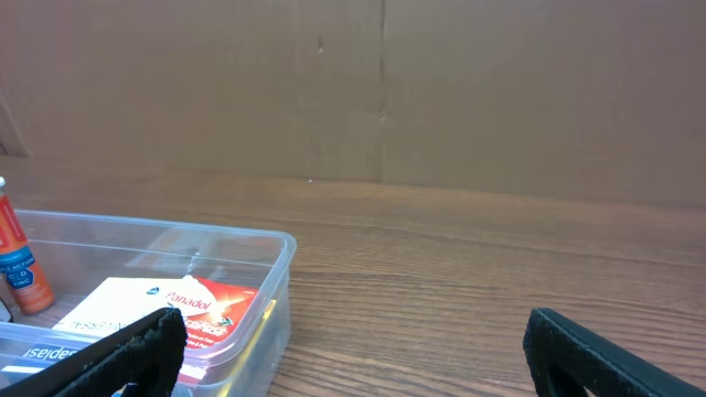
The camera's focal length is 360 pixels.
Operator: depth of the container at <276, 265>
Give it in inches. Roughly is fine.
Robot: Looks like 10 inches.
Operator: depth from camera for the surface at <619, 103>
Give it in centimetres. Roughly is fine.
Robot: 50 centimetres or so.
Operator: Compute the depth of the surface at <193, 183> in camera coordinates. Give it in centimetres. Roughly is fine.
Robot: 66 centimetres or so.
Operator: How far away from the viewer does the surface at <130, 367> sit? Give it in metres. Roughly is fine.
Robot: That's 0.08 metres.
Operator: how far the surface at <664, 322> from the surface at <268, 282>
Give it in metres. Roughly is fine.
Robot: I get 0.37 metres.
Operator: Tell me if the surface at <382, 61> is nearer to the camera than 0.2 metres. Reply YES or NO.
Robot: NO
